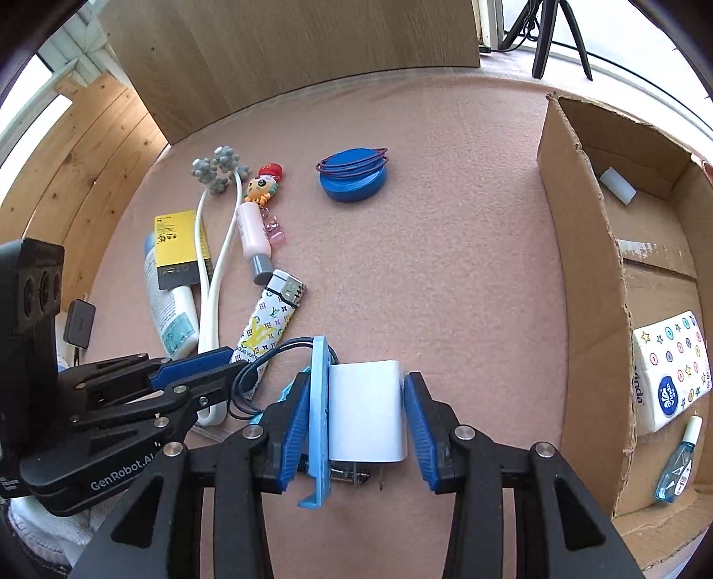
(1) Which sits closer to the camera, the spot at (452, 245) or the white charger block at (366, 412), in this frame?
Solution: the white charger block at (366, 412)
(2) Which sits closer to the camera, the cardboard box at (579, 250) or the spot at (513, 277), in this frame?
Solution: the cardboard box at (579, 250)
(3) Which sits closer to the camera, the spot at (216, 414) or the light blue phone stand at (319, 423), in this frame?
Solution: the light blue phone stand at (319, 423)
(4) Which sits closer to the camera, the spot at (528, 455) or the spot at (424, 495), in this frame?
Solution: the spot at (528, 455)
